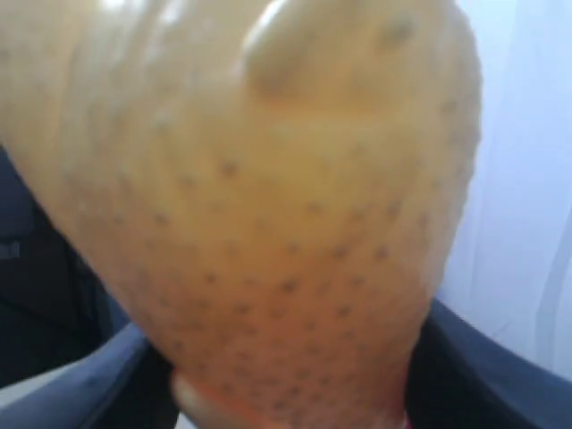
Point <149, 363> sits 8.9 centimetres from the camera.
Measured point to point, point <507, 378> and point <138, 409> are 6.5 centimetres apart.
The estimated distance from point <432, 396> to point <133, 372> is 5.9 centimetres.
